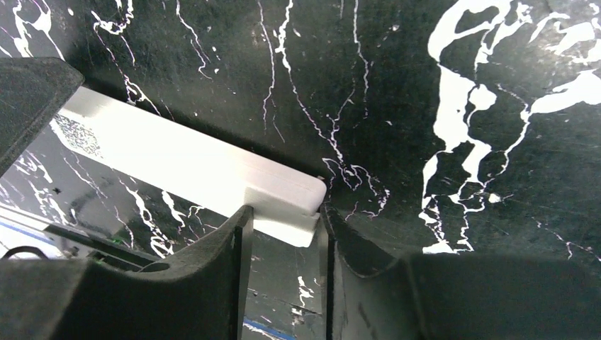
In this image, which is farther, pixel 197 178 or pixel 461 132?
pixel 197 178

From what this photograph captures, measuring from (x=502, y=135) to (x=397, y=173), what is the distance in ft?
0.13

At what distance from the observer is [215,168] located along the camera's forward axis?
14.1 cm

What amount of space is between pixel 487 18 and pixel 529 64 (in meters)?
0.02

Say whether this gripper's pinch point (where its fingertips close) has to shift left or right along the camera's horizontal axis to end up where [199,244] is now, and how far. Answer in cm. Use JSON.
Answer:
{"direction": "left", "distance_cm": 2.3}

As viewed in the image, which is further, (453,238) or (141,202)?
(141,202)

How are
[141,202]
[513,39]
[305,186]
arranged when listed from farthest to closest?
[141,202] → [305,186] → [513,39]

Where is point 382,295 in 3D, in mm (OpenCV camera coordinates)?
(13, 19, 48)

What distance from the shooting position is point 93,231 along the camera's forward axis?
0.31 m

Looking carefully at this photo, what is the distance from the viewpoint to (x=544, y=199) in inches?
4.41

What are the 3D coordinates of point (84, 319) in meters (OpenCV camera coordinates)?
(-0.026, 0.018, 0.037)

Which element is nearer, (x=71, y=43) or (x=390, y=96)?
(x=390, y=96)

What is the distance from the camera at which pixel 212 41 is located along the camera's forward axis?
0.397 ft

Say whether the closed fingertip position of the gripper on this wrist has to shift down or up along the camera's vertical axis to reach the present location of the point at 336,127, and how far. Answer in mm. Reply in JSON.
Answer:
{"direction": "up", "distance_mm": 36}

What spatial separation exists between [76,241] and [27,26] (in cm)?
25.4

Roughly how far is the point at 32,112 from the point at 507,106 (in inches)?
6.82

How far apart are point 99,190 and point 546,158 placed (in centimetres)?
28.1

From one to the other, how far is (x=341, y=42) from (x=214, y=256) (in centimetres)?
7.9

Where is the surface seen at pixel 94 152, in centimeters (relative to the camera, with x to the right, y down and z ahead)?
(-11.4, -1.1, 16.8)

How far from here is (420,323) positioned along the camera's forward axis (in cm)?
3.6

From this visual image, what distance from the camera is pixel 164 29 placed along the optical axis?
0.412 feet

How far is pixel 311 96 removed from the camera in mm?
121

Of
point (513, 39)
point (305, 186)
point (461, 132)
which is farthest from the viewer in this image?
point (305, 186)

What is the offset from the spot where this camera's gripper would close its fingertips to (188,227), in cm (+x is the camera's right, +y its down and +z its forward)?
(-7.4, 2.2, 7.5)

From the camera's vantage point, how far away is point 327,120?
0.409 ft

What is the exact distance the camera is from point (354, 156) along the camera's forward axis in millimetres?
131

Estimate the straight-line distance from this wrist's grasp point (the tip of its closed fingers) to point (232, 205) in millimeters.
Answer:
26
